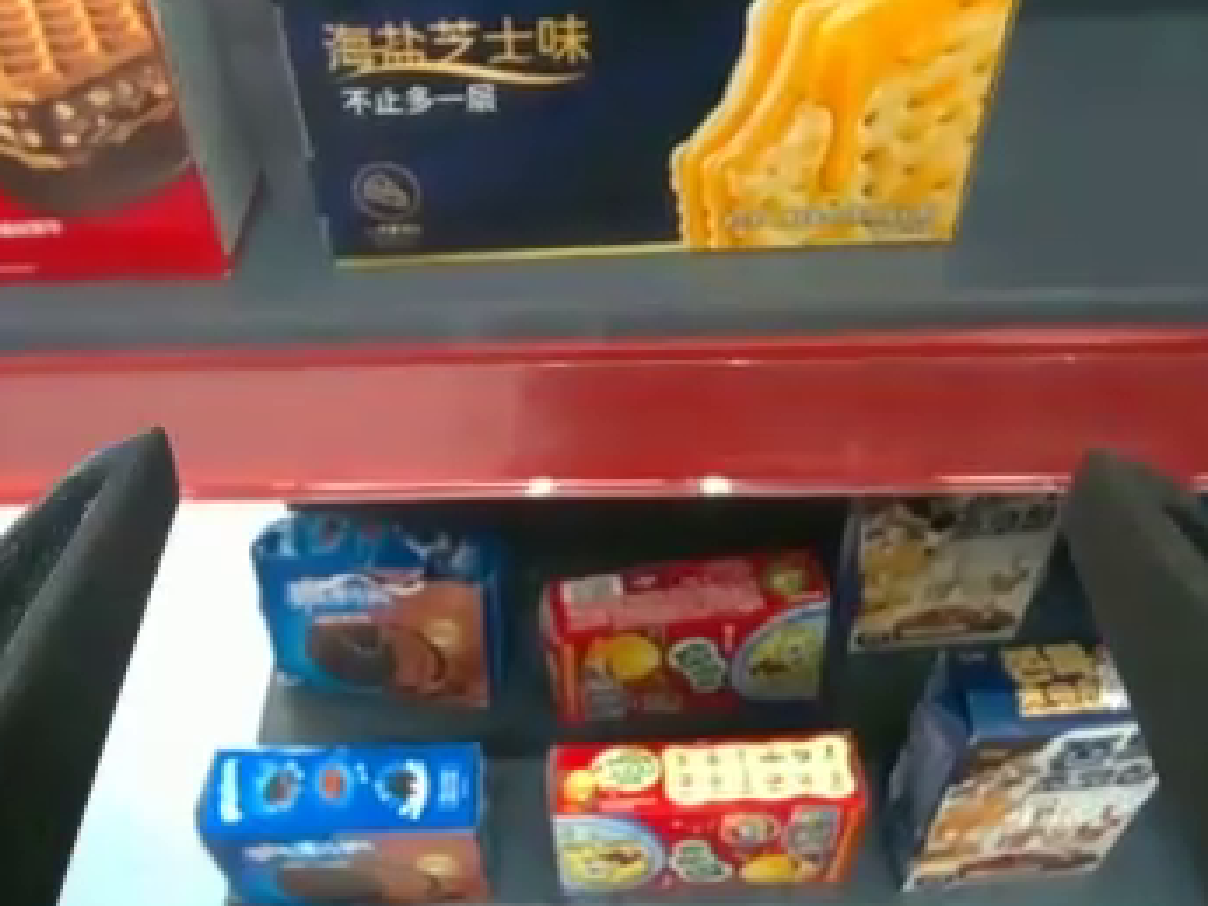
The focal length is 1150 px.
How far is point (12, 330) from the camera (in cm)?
27.2
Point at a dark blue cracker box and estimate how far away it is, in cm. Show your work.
Location: (337, 827)
Edge pixels: (201, 829), (478, 823)
Span in pixels = sqrt((478 - 201)^2 + (829 - 823)^2) = 277 px
Physical span: about 12.4 cm
Depth = focal length * physical span / span in pixels = 1150 * 12.4 / 277 = 51.5 cm
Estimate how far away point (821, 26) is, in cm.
23.5
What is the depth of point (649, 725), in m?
0.613
